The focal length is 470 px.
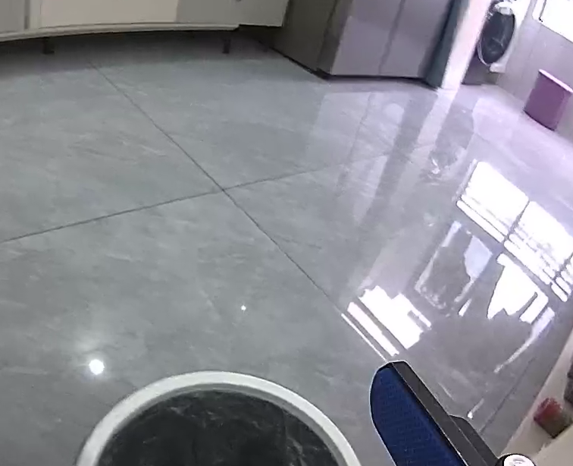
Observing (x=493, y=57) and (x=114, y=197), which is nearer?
(x=114, y=197)

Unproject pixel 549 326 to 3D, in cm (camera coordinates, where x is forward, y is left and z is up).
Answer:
(109.3, -71.7, -24.0)

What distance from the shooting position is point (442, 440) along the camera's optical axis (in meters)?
0.083

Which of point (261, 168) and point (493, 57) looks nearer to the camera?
point (261, 168)

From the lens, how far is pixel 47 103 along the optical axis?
1.174 metres

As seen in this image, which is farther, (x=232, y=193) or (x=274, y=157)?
(x=274, y=157)

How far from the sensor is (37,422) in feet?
1.736

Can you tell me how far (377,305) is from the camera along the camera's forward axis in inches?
37.09

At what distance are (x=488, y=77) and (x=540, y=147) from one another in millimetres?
995

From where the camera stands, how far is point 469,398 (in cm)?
82.1

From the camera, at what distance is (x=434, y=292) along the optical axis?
103.8 centimetres

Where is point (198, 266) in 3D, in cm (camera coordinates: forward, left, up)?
(86.8, 16.4, -6.3)

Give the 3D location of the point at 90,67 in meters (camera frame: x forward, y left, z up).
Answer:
(1.437, 0.649, 0.576)

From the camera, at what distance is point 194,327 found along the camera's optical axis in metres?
0.754

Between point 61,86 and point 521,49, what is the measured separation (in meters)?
3.457

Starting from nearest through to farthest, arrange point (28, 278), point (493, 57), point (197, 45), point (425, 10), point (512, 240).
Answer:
point (28, 278), point (512, 240), point (197, 45), point (425, 10), point (493, 57)

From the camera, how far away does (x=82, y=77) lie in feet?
4.480

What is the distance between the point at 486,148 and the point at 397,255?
1.189m

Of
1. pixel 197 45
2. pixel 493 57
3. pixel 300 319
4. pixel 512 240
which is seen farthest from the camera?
pixel 493 57

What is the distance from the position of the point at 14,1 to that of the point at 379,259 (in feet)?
4.307

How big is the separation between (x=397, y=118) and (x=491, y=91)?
176.5 cm

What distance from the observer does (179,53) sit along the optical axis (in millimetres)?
1747

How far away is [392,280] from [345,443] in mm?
680
